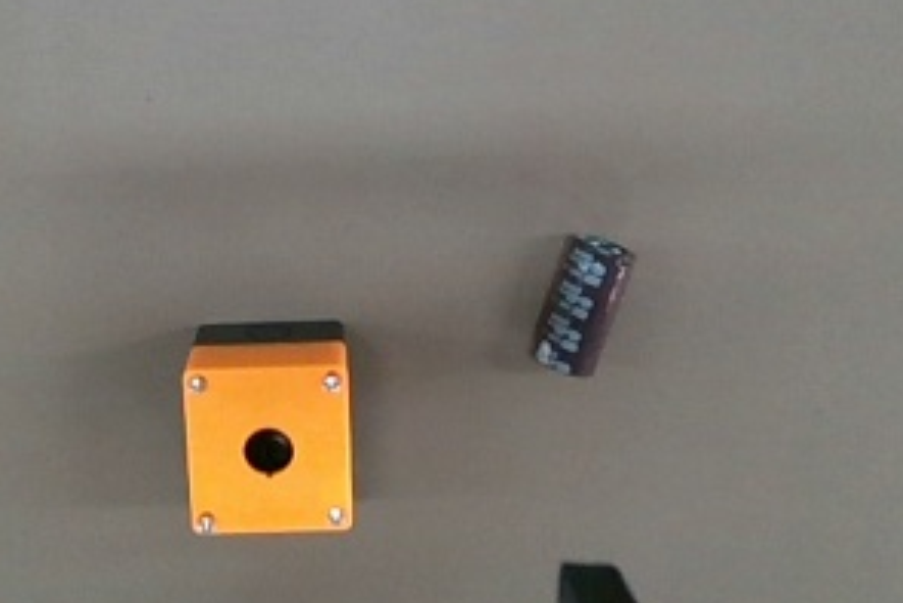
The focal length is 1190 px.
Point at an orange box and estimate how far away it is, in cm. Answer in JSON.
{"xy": [267, 387], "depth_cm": 51.5}
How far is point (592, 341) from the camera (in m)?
0.544
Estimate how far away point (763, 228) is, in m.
0.561
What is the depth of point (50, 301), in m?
0.572
